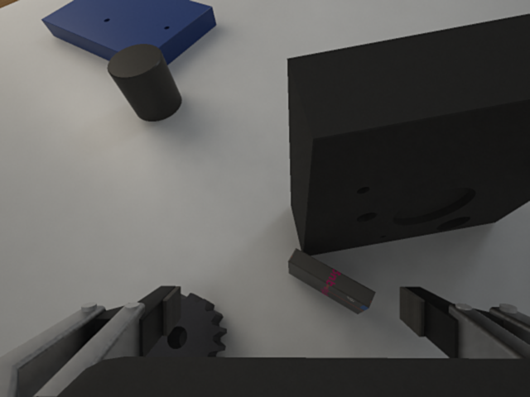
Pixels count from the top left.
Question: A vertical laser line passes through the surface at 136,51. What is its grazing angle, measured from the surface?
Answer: 90°

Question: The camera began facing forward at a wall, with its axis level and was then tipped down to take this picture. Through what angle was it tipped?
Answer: 60°

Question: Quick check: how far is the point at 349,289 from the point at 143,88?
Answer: 253 millimeters

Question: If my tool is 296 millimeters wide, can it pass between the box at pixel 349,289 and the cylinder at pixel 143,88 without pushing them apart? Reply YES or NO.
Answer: NO

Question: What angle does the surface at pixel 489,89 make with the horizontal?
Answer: 0°

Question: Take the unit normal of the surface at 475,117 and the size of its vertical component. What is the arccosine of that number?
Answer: 90°

